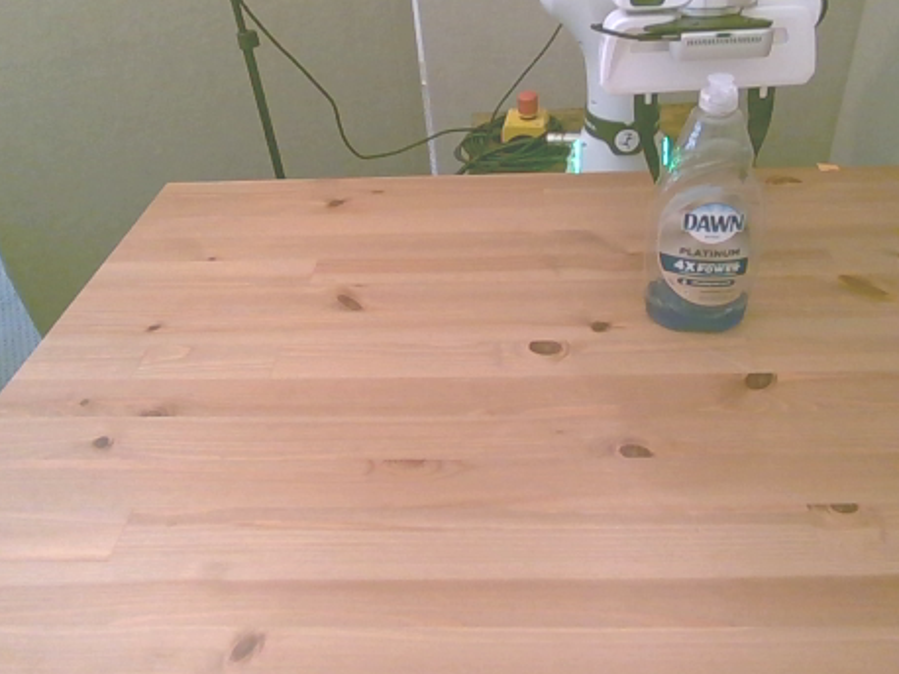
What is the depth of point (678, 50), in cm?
70.6
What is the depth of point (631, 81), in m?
0.718
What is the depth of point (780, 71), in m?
0.709
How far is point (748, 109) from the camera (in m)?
0.734
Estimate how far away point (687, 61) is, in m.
0.708
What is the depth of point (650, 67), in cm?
71.2
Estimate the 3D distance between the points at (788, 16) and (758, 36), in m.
0.029
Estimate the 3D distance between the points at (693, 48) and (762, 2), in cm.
7.1
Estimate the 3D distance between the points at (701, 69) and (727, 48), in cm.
2.9
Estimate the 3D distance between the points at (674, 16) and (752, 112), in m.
0.126
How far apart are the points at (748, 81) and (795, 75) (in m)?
0.042
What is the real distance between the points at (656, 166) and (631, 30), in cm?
14.0
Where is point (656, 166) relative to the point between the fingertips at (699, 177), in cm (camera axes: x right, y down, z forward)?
-4.7, -1.1, -1.6
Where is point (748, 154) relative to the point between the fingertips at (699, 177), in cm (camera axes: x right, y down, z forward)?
4.2, -2.1, -2.4
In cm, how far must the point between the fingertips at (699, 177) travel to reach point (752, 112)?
8.3
